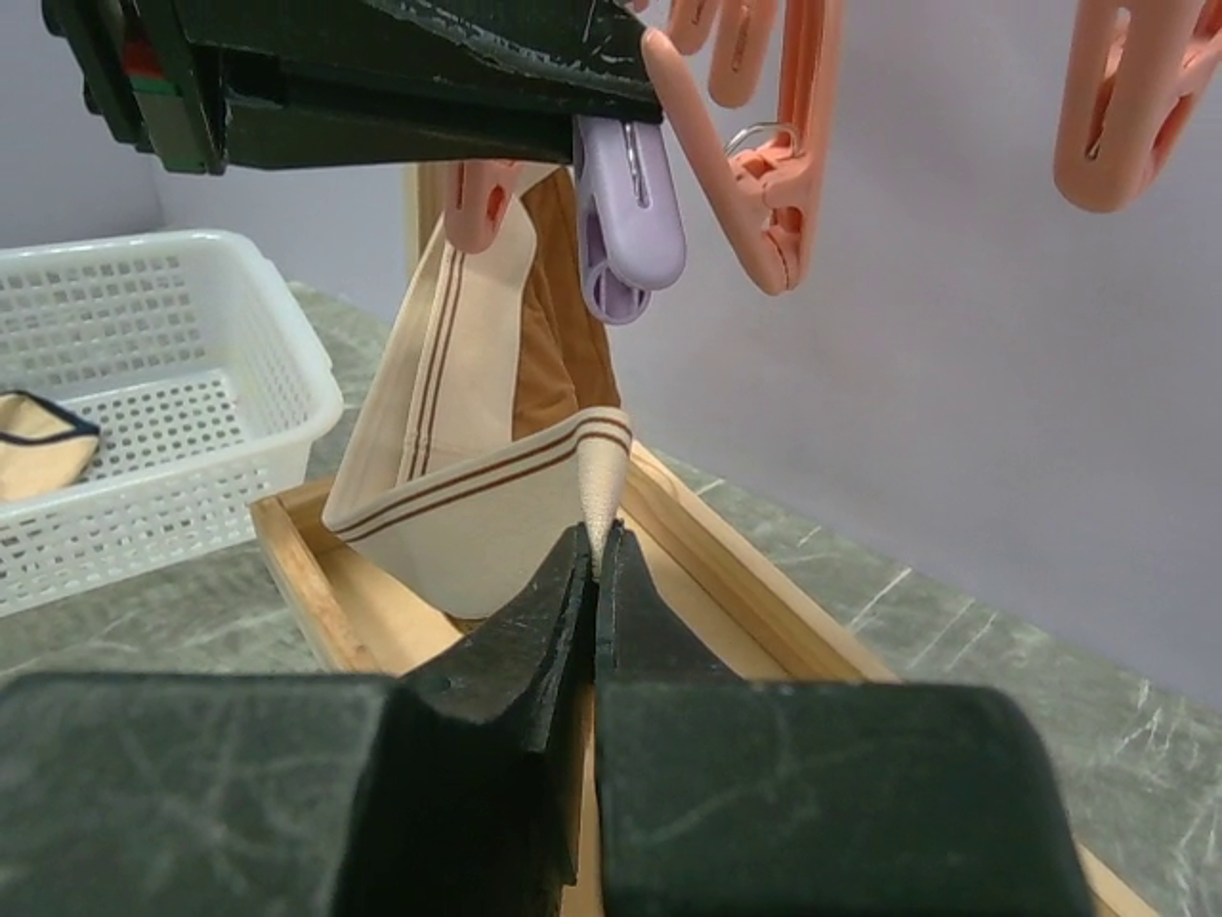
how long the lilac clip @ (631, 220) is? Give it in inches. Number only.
1.4
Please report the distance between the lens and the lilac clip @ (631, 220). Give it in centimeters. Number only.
13.2
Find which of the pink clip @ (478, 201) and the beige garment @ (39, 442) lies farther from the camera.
beige garment
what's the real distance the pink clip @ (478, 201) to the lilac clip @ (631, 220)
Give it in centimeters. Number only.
6.6
